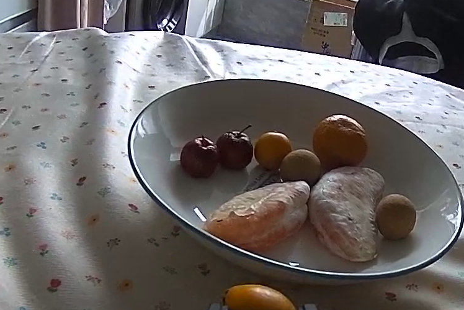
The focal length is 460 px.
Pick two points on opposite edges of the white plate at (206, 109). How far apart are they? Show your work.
Physical size ≈ 19.4 cm
Opposite edges: (128, 141), (462, 224)
Apparent size = √((462 − 128)² + (224 − 141)²) = 344 px
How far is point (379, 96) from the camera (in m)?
0.482
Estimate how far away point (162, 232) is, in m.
0.247
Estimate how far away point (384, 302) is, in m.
0.239
